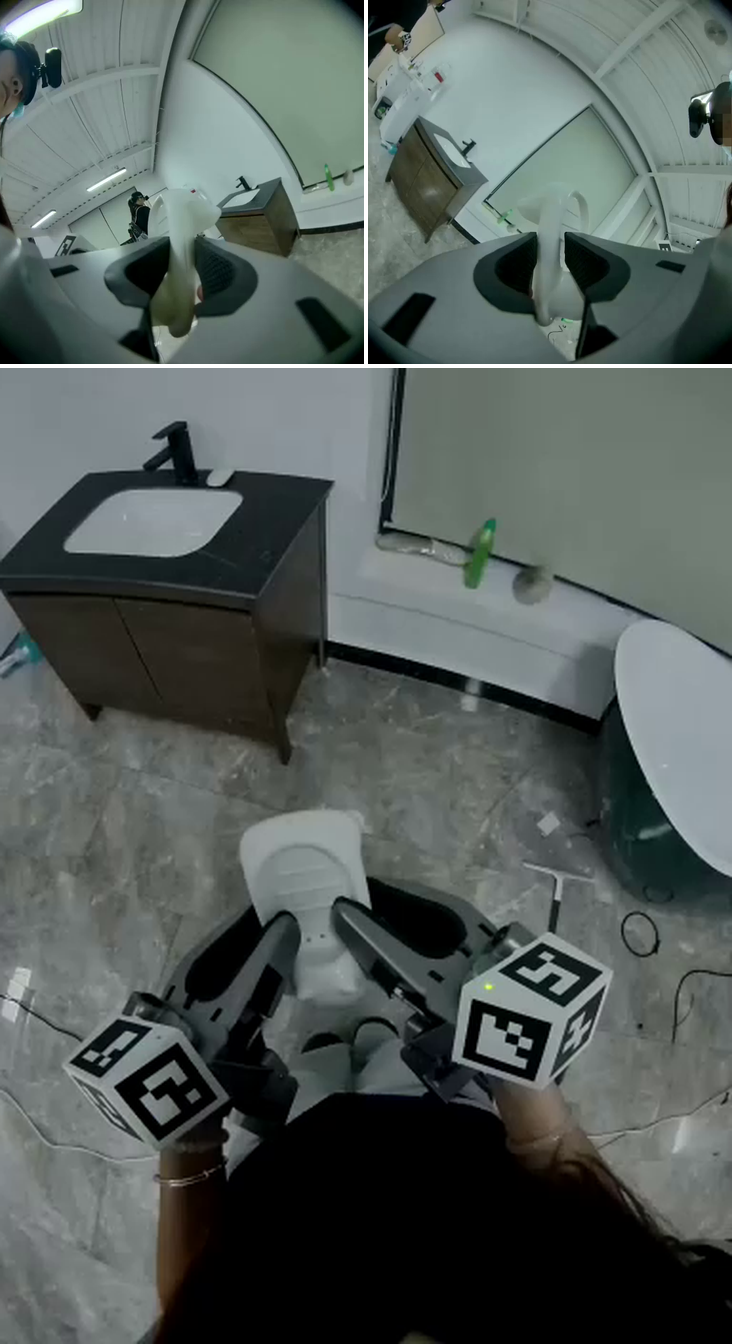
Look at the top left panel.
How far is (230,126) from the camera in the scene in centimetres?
99.1

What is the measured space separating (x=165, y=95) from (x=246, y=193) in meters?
1.970

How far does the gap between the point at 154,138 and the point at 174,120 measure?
99.4 centimetres

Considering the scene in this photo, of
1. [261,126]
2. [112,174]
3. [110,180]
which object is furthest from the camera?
[110,180]

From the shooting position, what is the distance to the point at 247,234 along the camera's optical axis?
0.855 m

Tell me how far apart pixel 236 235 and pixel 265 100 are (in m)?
1.374

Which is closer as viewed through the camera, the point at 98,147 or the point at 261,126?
the point at 261,126

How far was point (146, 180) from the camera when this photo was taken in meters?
4.152

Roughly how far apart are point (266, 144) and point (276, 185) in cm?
37.1

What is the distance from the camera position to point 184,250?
95 mm

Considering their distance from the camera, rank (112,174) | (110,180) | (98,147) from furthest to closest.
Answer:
(110,180) > (112,174) > (98,147)

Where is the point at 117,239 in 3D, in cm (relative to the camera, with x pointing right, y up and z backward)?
(-241.9, -214.0, -339.9)

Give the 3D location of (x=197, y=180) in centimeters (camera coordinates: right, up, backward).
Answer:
(30.7, 2.0, -203.6)

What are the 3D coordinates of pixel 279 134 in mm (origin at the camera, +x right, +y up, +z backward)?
(913, 450, -755)

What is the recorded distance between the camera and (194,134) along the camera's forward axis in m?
1.493

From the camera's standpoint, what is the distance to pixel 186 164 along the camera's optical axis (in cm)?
208.9

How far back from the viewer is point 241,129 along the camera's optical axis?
91.2cm

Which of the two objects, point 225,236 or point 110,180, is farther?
point 110,180

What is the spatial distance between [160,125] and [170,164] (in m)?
0.973

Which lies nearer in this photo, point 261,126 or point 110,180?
point 261,126

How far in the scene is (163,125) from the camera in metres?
2.065

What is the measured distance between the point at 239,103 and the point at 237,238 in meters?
1.371

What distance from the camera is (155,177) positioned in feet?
13.894
